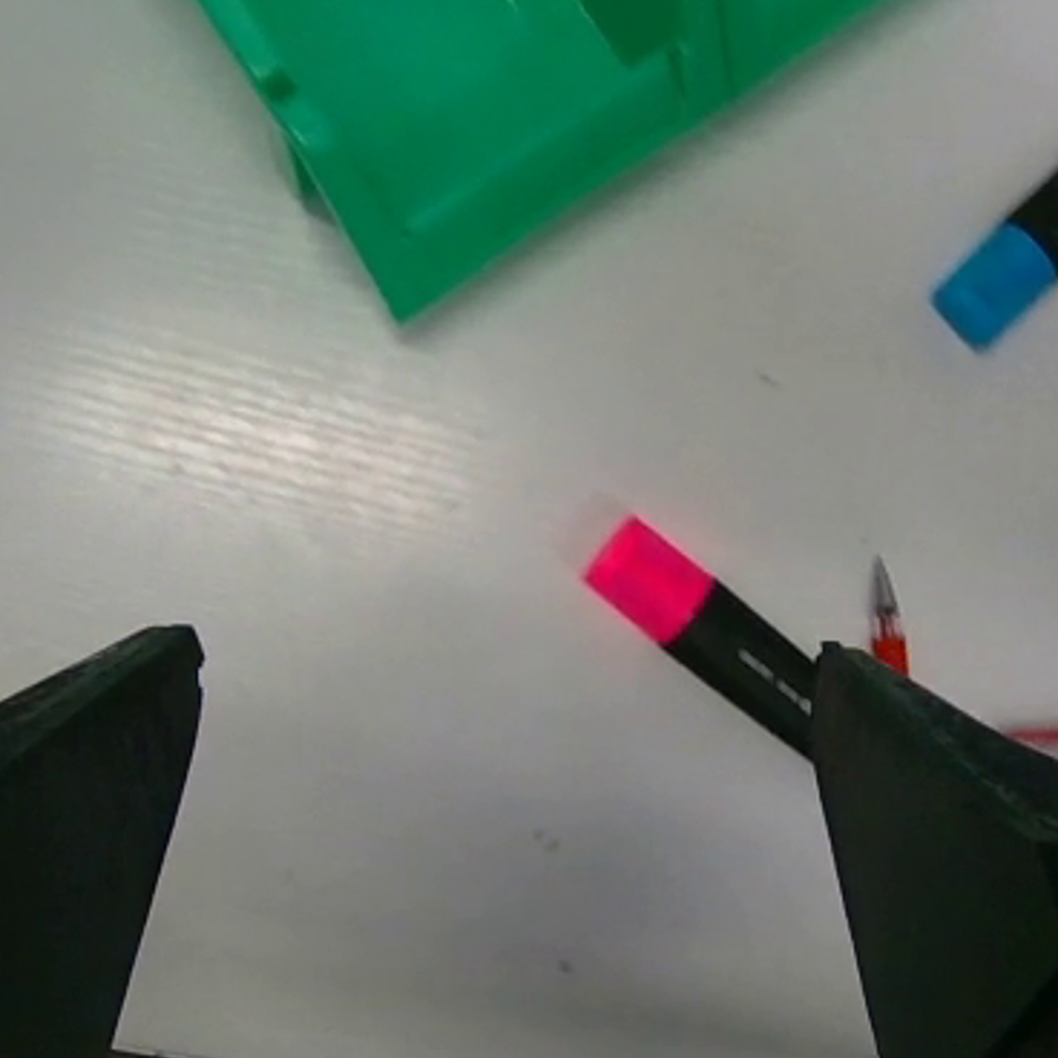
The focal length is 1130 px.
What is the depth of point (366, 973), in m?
0.34
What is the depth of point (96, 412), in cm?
33.6
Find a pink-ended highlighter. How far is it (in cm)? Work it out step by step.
Location: (662, 590)
Opposite edges: (690, 671), (745, 604)
Size in pixels = sqrt((745 - 690)**2 + (671 - 604)**2) = 87 px
Actual size ~ 2.6 cm
Distance = focal length * actual size / size in pixels = 1130 * 2.6 / 87 = 33.8 cm
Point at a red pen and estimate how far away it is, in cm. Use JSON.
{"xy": [884, 613], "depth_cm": 36.1}
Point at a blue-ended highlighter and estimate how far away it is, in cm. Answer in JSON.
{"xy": [1019, 265], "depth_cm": 35.5}
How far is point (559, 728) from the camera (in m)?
0.35
